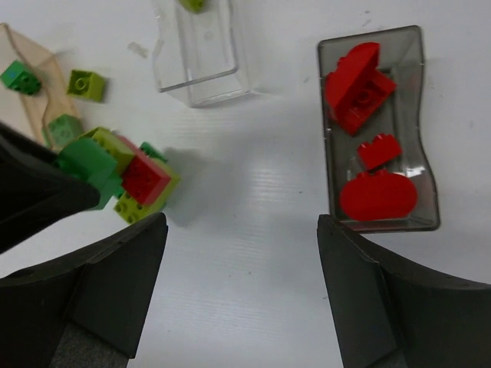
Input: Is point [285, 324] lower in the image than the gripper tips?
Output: yes
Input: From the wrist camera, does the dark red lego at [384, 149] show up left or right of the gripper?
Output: right
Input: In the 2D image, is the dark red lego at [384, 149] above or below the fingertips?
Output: above
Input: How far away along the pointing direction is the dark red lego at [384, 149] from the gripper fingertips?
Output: 10.8 centimetres
